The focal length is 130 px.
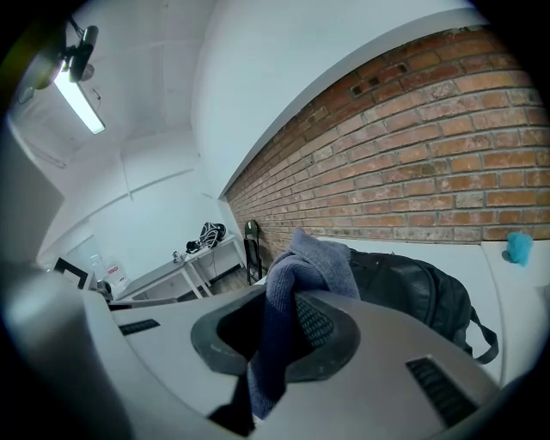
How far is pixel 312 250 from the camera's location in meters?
0.107

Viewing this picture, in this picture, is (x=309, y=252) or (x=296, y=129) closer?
(x=309, y=252)

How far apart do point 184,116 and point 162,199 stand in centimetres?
165.9

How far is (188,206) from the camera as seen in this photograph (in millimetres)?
2010

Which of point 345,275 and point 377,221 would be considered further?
point 377,221

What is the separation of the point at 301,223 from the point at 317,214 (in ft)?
0.582

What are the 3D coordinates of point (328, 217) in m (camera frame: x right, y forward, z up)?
(0.290, 0.694, 0.017)

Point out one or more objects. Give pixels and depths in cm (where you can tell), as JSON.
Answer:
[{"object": "cloth", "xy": [314, 257], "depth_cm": 10.2}, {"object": "backpack", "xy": [420, 289]}, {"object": "counter", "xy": [516, 283]}]

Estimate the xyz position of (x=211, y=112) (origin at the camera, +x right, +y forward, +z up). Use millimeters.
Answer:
(-691, 1038, 1153)

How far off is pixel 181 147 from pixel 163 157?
39.6 cm

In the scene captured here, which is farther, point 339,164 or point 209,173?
point 209,173

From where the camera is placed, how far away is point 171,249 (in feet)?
5.967

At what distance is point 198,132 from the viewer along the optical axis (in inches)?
68.72

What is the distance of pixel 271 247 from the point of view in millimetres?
1499

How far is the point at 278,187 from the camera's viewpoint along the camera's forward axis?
3.153ft

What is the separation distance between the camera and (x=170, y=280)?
5.833 ft

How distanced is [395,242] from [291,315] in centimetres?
60.1

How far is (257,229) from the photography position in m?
1.477
